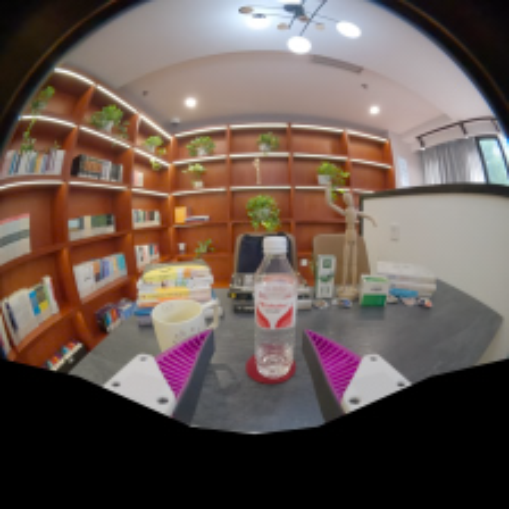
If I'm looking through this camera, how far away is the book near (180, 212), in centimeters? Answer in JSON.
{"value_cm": 247.8}
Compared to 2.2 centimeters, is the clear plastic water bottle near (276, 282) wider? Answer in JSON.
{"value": true}
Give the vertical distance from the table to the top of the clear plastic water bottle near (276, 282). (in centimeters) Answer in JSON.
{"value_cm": 21.9}
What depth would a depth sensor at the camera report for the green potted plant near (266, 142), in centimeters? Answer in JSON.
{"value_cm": 224.6}
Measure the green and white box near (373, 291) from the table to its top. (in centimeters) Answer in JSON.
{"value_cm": 7.7}
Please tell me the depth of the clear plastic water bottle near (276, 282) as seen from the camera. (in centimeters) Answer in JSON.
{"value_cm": 24.8}
